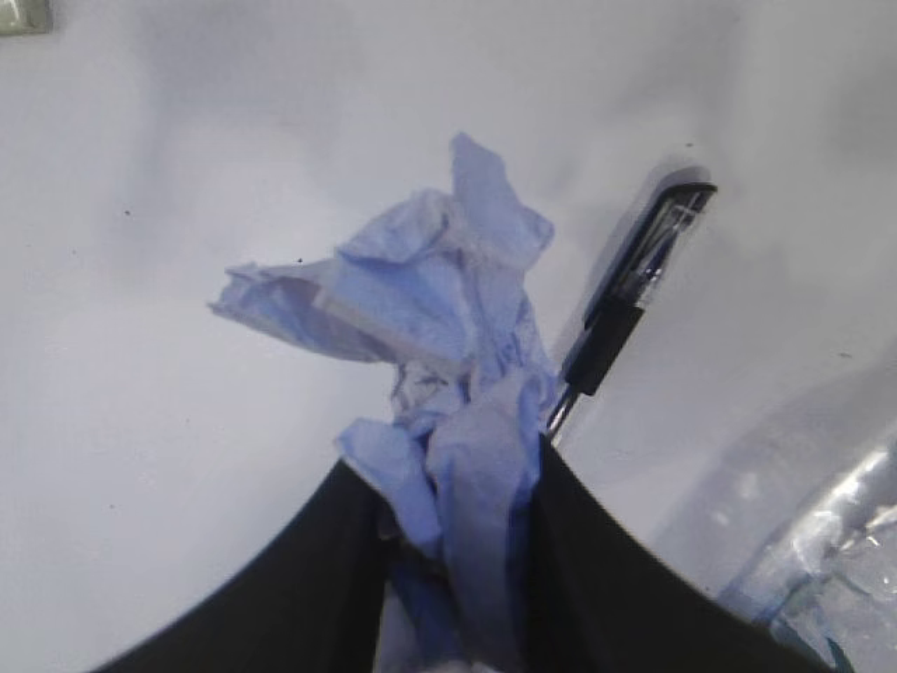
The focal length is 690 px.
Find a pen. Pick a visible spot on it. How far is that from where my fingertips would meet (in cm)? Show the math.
Where the fingertips would meet: pixel (444, 454), depth ≈ 12.1 cm
Pen: pixel (614, 314), depth ≈ 19.7 cm
Forward = object depth - fingertip depth = 19.7 - 12.1 = 7.6 cm
Right of the fingertips ≈ 4.8 cm
Down from the fingertips ≈ -2.4 cm
Distance = sqrt(forward^2 + right^2 + down^2) = sqrt(7.6^2 + 4.8^2 + (-2.4)^2) = 9.3 cm
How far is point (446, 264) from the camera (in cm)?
10.0
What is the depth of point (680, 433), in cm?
21.6
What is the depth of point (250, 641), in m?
0.064
